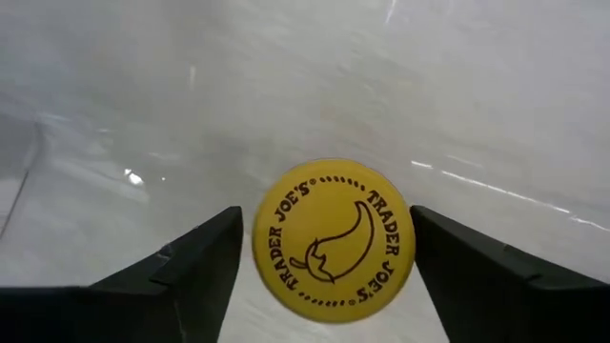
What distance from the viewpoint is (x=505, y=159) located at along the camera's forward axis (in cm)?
19.0

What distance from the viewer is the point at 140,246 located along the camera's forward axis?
0.22m

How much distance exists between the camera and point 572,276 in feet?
0.20

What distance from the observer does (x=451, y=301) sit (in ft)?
0.27

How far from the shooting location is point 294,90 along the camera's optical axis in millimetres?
212

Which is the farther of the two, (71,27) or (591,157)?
(71,27)

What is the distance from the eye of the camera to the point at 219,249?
8.2 cm

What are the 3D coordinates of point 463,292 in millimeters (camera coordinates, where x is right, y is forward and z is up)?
(40, 77, -30)

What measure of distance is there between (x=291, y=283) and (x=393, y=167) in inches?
5.09

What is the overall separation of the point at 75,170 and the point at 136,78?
0.08m

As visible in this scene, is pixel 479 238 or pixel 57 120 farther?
pixel 57 120

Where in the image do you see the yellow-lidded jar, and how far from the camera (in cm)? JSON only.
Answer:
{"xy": [332, 241], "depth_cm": 9.2}

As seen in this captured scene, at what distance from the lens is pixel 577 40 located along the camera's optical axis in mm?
188

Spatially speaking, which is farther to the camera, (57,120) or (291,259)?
(57,120)

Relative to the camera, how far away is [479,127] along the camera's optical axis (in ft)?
0.63

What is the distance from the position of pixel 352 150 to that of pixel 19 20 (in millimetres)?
287

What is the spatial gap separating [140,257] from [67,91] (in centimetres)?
14.2

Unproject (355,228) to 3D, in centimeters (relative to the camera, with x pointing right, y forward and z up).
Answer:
(1.6, 9.2, -1.7)
